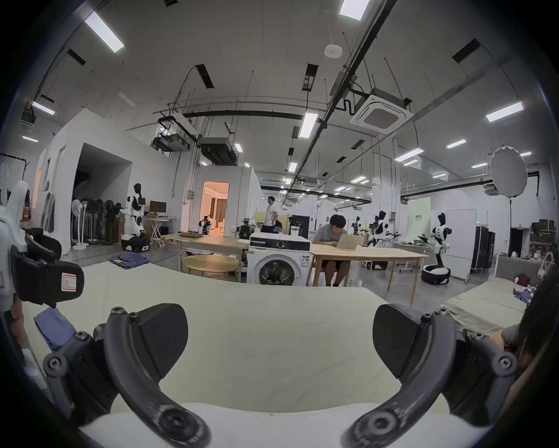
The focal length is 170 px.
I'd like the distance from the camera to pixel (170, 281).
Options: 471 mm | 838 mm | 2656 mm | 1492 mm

838 mm

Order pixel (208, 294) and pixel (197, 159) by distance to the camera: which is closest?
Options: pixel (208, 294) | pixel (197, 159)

pixel (208, 294)

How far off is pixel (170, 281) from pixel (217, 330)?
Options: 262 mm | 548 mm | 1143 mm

548 mm

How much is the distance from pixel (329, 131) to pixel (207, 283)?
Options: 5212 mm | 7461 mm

7461 mm

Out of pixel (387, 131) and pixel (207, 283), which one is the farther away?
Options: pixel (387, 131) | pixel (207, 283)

pixel (387, 131)

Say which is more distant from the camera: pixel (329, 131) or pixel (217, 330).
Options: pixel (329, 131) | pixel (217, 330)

pixel (329, 131)

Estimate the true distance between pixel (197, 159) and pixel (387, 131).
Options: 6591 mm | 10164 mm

6591 mm

